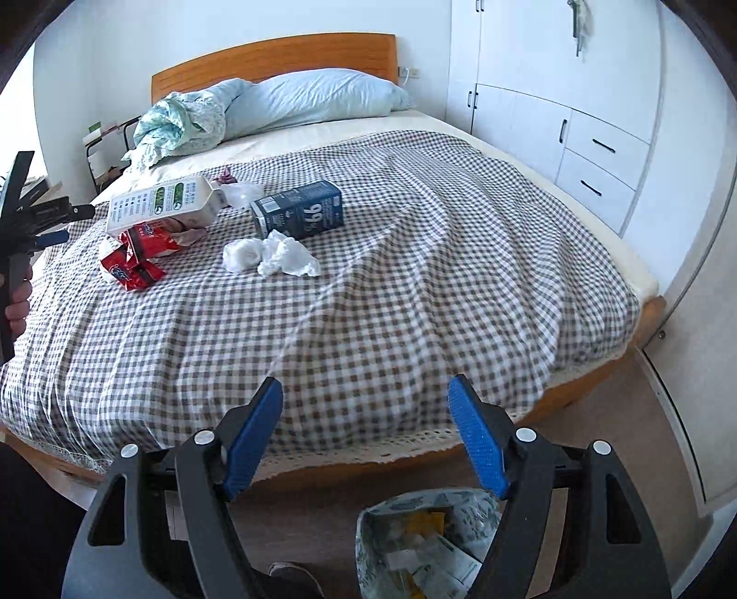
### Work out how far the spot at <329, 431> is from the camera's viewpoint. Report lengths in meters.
0.232 m.

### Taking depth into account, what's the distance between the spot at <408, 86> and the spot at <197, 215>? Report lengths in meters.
2.025 m.

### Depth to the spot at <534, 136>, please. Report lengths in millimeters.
1066 mm.

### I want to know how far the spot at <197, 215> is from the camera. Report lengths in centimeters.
38.2 cm.

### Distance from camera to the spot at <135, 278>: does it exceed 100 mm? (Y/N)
Y.

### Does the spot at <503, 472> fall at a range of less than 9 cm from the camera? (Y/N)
Y.

